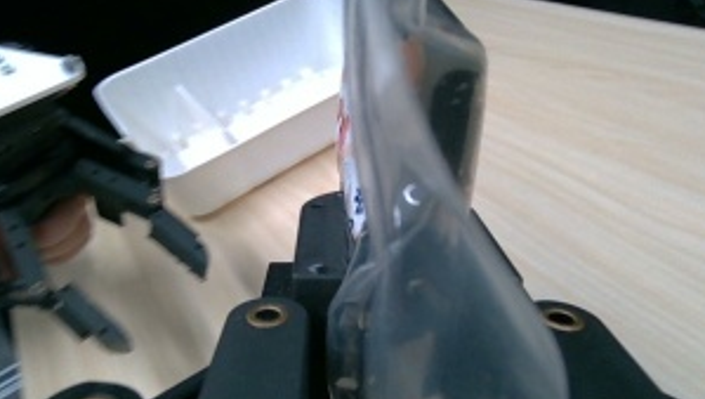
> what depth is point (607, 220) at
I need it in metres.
0.315
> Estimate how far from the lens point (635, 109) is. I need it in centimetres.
39.1
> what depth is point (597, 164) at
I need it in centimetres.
35.5
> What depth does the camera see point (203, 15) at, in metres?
1.052
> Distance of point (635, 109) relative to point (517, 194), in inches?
5.0
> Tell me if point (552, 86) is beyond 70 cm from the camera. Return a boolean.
False
